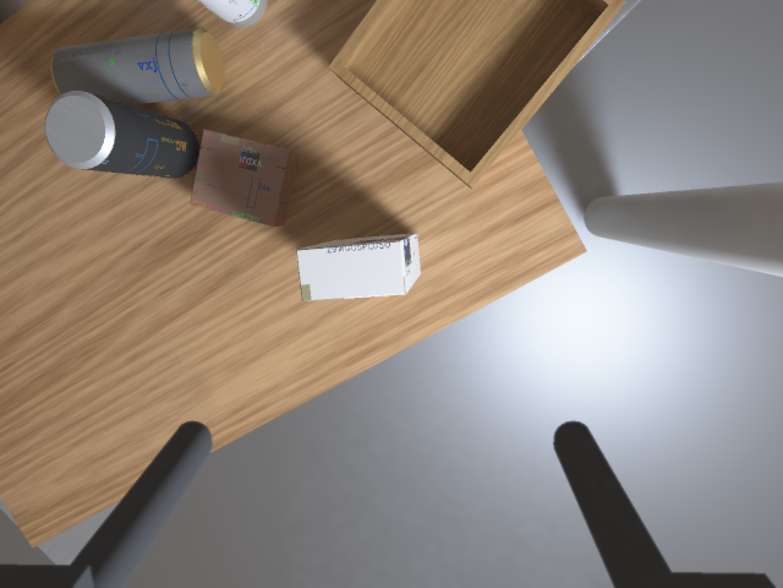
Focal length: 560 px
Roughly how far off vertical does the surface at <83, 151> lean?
roughly 90 deg
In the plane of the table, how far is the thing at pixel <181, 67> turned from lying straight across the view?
roughly 5 deg
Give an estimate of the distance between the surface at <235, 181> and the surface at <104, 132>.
roughly 0.12 m
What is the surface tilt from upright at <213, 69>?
roughly 0 deg
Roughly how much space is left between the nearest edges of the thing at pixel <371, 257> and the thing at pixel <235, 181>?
roughly 0.05 m
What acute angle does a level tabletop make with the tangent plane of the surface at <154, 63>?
roughly 7 deg
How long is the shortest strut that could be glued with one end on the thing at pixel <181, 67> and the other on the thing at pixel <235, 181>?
roughly 0.03 m
